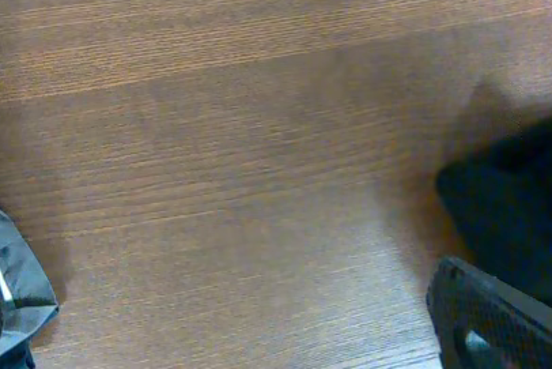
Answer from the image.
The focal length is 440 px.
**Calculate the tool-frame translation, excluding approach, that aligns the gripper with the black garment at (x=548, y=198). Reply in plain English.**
To line the gripper up with the black garment at (x=548, y=198) in its own frame, it should move 0.243 m to the right and 0.118 m down.

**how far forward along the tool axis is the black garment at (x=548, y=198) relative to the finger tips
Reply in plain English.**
The approach-axis offset between the TCP and the black garment at (x=548, y=198) is 0.195 m.

